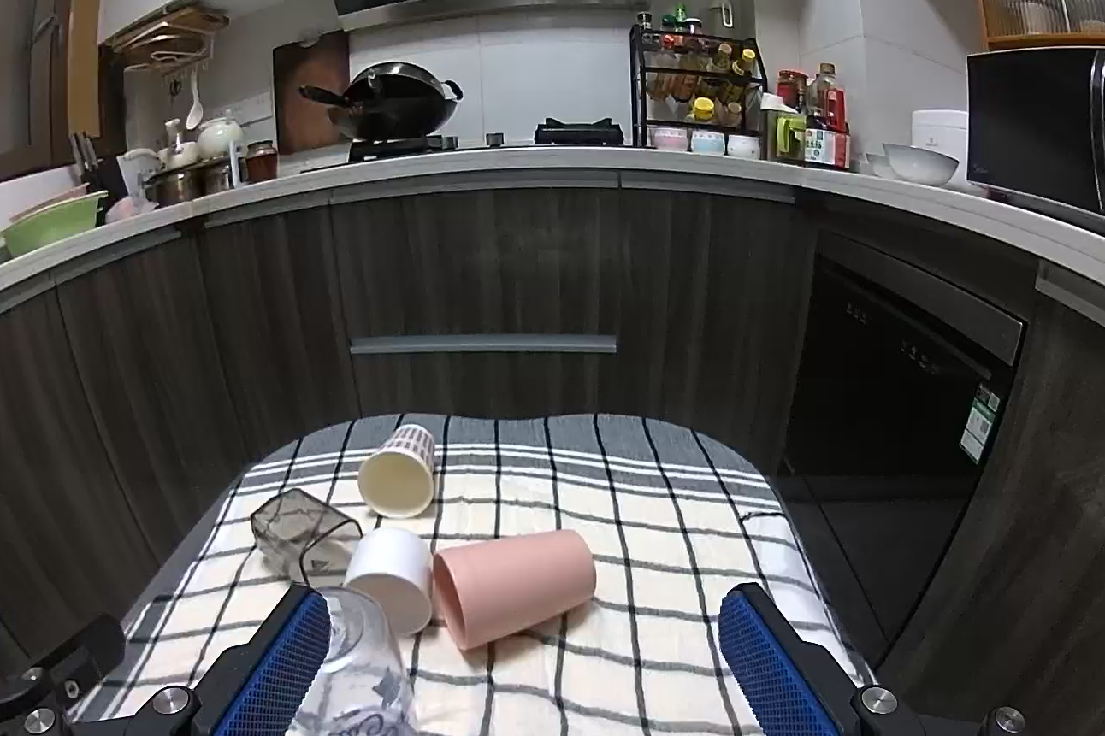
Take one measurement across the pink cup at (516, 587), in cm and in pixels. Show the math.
Real size ≈ 6.5 cm
Edges: (500, 539), (529, 626)
Size in the image = √((529 - 500)² + (626 - 539)²) = 92 px
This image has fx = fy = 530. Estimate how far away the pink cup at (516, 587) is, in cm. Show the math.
Depth = focal length · real size / size in the image = 530 · 6.5 / 92 = 37.4 cm
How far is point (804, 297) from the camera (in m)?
0.967
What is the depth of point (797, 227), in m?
0.904
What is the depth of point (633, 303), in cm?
104.1
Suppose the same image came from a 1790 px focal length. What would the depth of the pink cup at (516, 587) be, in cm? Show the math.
Depth = focal length · real size / size in the image = 1790 · 6.5 / 92 = 126.5 cm
